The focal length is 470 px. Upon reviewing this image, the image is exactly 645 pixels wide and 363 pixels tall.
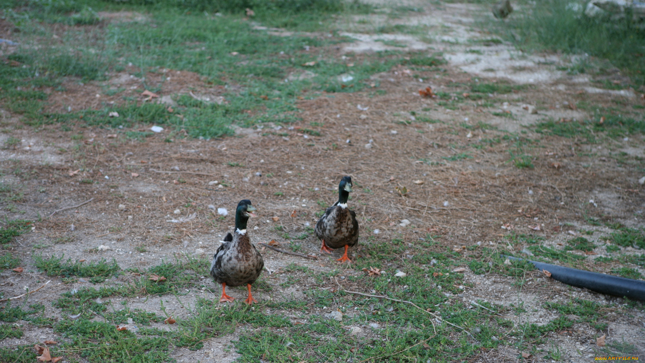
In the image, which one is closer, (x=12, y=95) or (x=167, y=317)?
(x=167, y=317)

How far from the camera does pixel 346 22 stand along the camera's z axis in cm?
1258

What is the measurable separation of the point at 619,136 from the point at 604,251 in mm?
3507

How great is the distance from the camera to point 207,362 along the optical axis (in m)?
3.20

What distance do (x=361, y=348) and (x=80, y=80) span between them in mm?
6955

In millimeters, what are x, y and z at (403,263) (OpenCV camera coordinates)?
(788, 791, 4523)

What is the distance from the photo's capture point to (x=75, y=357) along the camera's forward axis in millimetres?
3102

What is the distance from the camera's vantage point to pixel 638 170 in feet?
21.1

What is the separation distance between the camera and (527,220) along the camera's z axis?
5312 millimetres

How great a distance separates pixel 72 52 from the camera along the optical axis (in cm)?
859

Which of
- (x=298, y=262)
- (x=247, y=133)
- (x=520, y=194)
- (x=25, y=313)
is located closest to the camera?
(x=25, y=313)

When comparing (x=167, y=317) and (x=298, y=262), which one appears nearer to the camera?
(x=167, y=317)

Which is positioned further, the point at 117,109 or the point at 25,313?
the point at 117,109

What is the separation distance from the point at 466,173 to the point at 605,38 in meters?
7.24

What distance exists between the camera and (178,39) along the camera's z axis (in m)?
9.96

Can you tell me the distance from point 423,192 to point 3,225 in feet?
14.9

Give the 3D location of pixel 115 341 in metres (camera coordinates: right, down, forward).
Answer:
(-1.44, 1.11, 3.25)

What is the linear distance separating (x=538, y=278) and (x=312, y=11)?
10.6m

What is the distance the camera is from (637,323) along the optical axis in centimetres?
375

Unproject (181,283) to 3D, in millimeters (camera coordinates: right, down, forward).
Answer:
(-1207, 875, 4016)

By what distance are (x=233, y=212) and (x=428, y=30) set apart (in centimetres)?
928

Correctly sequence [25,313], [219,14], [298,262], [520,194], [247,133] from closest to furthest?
1. [25,313]
2. [298,262]
3. [520,194]
4. [247,133]
5. [219,14]

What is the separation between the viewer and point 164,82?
26.6ft
